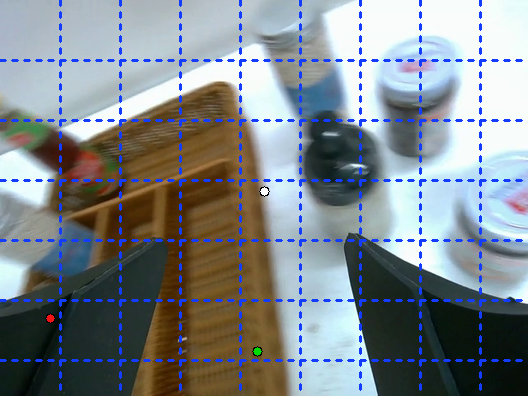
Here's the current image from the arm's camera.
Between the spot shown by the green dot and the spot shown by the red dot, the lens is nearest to the spot shown by the red dot.
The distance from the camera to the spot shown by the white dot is 0.371 metres.
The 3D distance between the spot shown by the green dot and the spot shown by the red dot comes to 0.193 metres.
